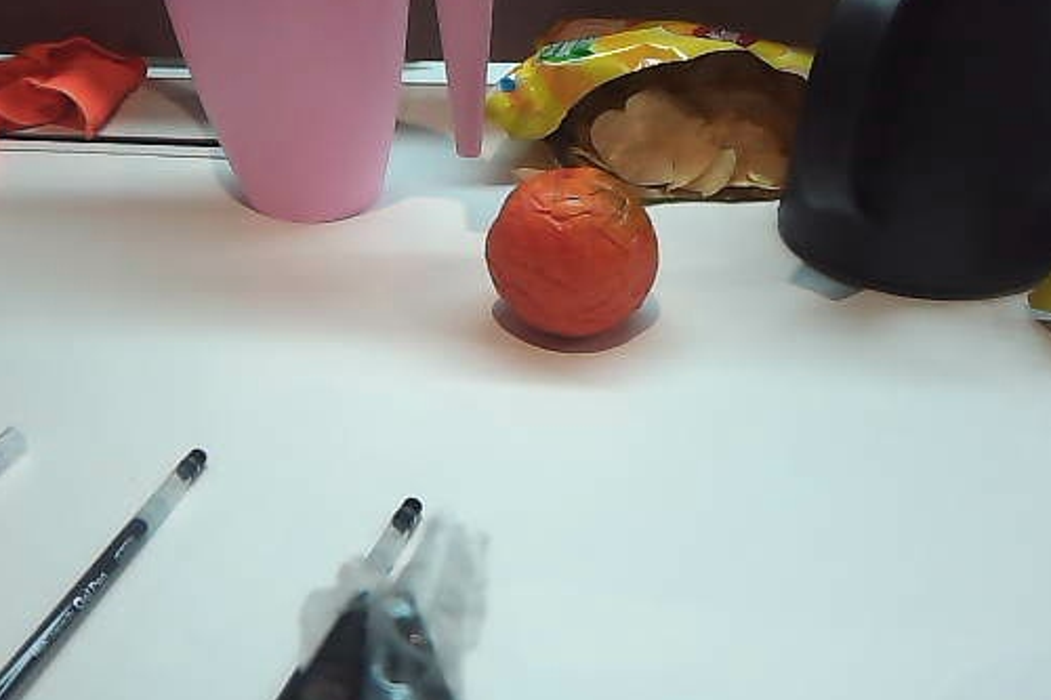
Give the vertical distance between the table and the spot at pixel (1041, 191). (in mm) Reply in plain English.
Measured up from the table, the spot at pixel (1041, 191) is at 53 mm.

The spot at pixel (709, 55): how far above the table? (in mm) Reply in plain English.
The spot at pixel (709, 55) is 71 mm above the table.

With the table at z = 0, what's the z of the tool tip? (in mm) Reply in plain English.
To bring its tips level with the table, the hand must descend 160 mm.

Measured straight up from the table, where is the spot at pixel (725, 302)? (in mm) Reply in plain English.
Measured up from the table, the spot at pixel (725, 302) is at 0 mm.

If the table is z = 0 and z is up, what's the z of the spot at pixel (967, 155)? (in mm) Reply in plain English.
Measured up from the table, the spot at pixel (967, 155) is at 73 mm.

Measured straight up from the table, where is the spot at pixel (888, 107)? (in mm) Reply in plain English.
Measured up from the table, the spot at pixel (888, 107) is at 94 mm.

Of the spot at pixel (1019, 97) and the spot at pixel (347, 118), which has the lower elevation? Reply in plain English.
The one that's lower is the spot at pixel (347, 118).

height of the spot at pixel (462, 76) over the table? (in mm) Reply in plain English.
Relative to the table, the height of the spot at pixel (462, 76) is 95 mm.

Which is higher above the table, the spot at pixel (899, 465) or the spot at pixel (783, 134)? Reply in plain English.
The one that's higher is the spot at pixel (783, 134).

